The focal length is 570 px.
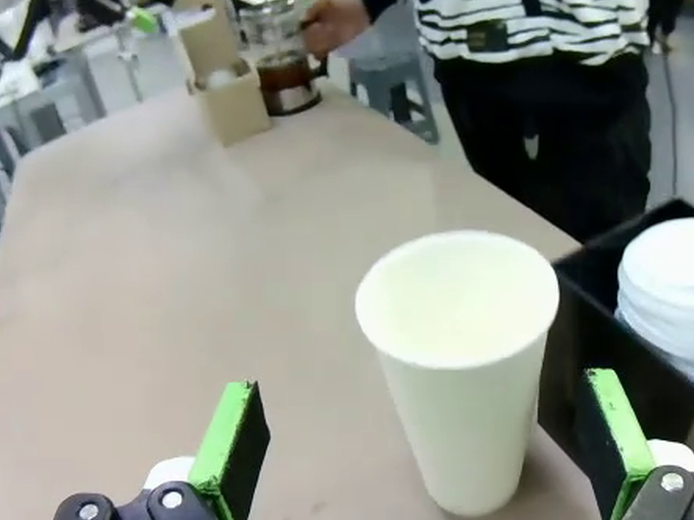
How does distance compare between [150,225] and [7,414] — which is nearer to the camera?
[7,414]

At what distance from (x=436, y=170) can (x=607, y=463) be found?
56.2 centimetres

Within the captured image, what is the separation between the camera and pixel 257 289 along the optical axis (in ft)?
1.77

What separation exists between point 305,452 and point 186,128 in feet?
2.26

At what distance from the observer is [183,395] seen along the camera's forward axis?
447 mm

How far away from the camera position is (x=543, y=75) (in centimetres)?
64.8

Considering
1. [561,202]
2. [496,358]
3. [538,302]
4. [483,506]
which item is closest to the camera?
[496,358]

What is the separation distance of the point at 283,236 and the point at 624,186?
1.518ft

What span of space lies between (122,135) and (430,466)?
0.89m

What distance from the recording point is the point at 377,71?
2361 millimetres

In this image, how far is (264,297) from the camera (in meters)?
0.53

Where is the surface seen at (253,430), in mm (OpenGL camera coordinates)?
(-22, -40, -130)

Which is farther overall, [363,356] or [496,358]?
[363,356]

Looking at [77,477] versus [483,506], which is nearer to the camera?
[483,506]

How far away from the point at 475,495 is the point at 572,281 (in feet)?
0.43

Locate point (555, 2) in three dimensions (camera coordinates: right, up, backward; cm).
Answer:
(24.0, 30.2, -58.5)

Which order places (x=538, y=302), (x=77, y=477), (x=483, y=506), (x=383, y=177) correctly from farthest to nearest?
1. (x=383, y=177)
2. (x=77, y=477)
3. (x=483, y=506)
4. (x=538, y=302)

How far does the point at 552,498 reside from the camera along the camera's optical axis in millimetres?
313

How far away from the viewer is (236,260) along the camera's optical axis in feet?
1.92

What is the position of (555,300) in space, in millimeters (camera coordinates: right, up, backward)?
(87, -17, -226)

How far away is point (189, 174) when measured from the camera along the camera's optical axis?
30.33 inches

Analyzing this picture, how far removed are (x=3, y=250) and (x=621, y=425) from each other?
2.756 feet

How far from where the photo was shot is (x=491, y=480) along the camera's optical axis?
0.28 metres
